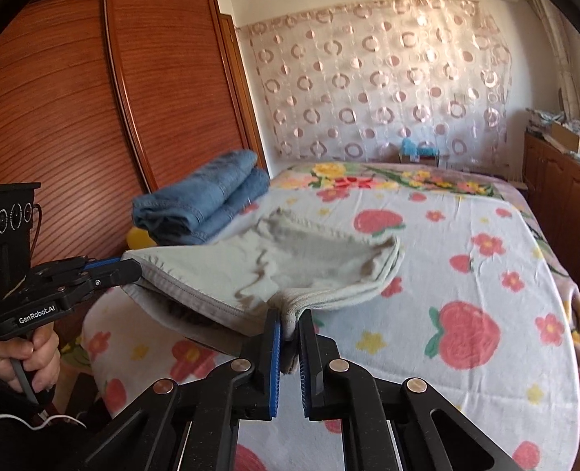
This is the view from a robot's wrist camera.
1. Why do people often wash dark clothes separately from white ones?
Dye from dark clothes can run and stain the white ones.
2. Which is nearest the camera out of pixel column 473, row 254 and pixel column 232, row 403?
pixel column 232, row 403
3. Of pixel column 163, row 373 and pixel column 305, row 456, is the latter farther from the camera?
nope
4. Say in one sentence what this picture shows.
A gripper is holding a greyish piece of clothing over a bed with a flowered sheet, with folded denim nearby.
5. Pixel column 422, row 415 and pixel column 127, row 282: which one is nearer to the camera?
pixel column 422, row 415
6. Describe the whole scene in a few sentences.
A bed covered with a white sheet printed with fruit and flowers fills most of the view, and a gripper at the bottom holds part of a greyish garment lying on it. Folded blue denim sits on the left side of the bed, near a large brown wooden panel. At the far end is a pale, tufted headboard, and part of a hand and some black equipment show at the left edge.
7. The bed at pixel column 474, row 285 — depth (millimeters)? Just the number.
272
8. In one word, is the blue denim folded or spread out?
Folded
